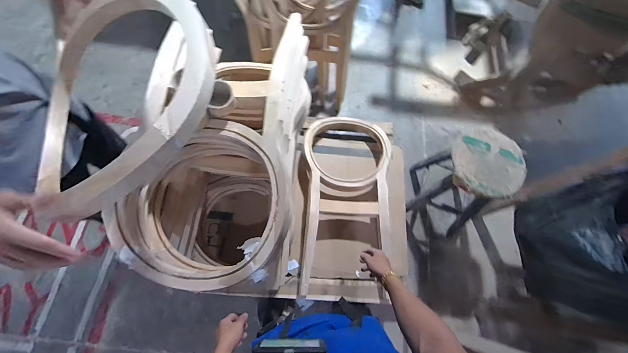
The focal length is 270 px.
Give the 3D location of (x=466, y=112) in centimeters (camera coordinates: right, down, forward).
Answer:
(103.7, -43.5, 182.3)

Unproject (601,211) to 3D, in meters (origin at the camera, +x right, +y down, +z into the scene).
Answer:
(0.813, 0.098, 0.756)

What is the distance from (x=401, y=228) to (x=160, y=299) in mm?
1331

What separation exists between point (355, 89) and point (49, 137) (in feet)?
5.09

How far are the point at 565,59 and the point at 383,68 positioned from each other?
93.2 centimetres

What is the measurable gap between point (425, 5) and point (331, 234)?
222.3 cm

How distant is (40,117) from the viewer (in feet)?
2.06

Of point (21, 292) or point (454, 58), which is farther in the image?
point (454, 58)

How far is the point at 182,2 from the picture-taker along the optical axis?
1.563 ft

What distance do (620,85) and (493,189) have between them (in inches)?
53.51

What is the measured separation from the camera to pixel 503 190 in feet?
3.32

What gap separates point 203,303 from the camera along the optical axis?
1.39 meters

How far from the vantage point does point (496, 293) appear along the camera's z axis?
4.504ft

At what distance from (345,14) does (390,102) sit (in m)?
0.66

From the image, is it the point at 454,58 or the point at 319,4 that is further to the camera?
the point at 454,58

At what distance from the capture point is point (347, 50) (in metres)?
1.39

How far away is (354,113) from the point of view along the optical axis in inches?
68.15

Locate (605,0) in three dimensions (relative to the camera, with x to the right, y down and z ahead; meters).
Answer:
(1.126, -0.682, 1.034)

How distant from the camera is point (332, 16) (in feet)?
4.26

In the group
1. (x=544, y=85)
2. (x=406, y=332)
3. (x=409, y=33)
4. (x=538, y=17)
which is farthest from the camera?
(x=409, y=33)

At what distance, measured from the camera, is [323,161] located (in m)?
1.45

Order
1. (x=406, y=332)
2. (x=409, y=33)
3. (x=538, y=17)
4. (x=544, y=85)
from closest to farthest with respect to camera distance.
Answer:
(x=406, y=332) < (x=538, y=17) < (x=544, y=85) < (x=409, y=33)

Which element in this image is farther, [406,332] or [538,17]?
[538,17]
